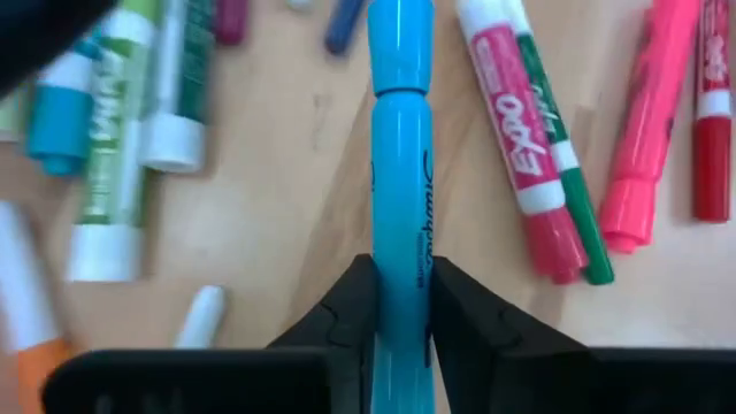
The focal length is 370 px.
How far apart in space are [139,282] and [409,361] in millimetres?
102

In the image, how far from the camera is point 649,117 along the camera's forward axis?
0.492 feet

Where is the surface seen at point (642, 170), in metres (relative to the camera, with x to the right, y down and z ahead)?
(0.108, -0.016, 0.147)

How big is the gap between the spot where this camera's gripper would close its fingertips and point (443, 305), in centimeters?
2.6

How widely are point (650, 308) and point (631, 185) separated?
0.054 meters

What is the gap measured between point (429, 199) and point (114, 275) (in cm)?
10.2

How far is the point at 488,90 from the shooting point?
14.9 cm

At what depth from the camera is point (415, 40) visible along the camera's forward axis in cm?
9.5

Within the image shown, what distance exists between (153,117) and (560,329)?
17.3 cm

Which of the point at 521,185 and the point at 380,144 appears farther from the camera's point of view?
the point at 521,185

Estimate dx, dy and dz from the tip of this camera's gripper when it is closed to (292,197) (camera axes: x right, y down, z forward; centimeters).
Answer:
(-4.0, -2.4, 3.4)

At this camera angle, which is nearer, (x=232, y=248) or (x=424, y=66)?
(x=424, y=66)

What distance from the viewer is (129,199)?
0.122 m

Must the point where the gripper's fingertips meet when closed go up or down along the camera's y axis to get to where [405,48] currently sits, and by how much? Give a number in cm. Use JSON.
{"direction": "up", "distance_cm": 6.0}

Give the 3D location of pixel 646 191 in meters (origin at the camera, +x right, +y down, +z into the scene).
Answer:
(0.110, -0.008, 0.147)

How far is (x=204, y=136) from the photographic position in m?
0.142

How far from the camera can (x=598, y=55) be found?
17.0 centimetres

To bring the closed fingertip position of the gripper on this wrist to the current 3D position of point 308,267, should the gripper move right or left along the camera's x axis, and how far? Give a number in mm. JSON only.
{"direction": "left", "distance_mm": 34}

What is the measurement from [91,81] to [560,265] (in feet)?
0.591

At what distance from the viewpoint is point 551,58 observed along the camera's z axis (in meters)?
0.167

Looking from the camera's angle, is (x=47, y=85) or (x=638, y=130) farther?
(x=638, y=130)

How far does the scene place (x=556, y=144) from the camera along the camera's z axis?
14.4cm

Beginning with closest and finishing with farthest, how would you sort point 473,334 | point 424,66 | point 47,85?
point 473,334
point 424,66
point 47,85

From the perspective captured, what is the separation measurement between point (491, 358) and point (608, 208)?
0.394 feet

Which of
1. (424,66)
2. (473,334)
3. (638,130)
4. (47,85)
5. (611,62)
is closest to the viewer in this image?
(473,334)

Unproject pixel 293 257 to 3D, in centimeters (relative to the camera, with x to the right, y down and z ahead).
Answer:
(-2.9, 1.7, 14.1)

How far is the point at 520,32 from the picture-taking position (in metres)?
0.148
